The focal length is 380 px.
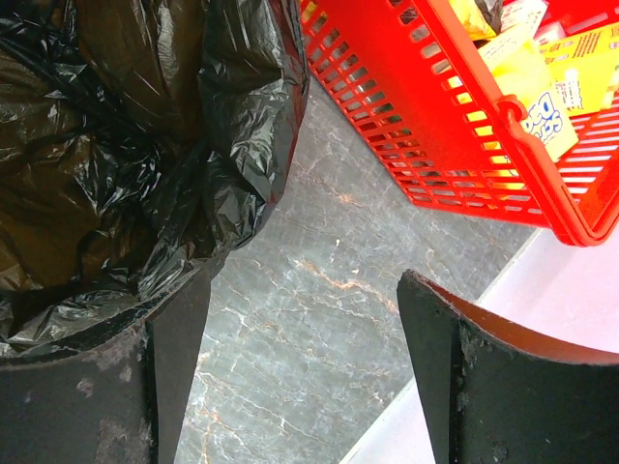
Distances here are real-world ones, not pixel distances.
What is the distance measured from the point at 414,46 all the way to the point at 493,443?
0.300 metres

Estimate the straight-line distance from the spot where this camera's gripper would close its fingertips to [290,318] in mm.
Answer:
333

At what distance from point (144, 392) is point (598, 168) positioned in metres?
0.444

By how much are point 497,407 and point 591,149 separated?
0.435 metres

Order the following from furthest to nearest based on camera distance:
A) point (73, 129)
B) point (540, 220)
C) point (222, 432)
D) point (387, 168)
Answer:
point (387, 168), point (222, 432), point (540, 220), point (73, 129)

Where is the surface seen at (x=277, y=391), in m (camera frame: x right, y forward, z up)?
(-0.038, 0.467, -0.196)

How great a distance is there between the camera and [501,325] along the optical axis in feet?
0.297

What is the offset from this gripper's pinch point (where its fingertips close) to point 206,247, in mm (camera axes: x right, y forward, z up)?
(-48, 38, 10)

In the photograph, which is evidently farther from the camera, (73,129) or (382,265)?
(382,265)

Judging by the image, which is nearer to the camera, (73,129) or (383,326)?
(73,129)

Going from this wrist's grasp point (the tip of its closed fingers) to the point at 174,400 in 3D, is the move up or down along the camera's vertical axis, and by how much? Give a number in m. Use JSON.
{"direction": "down", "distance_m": 0.032}

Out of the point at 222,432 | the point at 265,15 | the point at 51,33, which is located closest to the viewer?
the point at 265,15

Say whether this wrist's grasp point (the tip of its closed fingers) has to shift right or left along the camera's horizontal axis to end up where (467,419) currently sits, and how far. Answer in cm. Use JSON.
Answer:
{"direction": "right", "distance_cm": 4.0}

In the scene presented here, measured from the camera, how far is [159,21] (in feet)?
0.749

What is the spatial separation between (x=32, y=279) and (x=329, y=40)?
332 millimetres

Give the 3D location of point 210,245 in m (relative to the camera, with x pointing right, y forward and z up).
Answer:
(-0.047, 0.184, -0.006)

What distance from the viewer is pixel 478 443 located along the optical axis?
0.273 ft

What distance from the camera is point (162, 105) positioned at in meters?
0.258

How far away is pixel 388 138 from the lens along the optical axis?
438mm

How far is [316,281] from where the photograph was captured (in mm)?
482

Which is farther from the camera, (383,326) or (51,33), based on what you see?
(383,326)

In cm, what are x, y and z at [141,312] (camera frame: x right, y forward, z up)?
(-4.4, 10.0, -2.1)

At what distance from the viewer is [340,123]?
19.17 inches

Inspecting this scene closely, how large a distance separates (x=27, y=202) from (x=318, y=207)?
30.0 cm

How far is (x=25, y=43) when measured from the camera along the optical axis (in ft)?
0.816

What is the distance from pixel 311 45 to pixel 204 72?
218 millimetres

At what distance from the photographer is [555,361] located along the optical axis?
59 mm
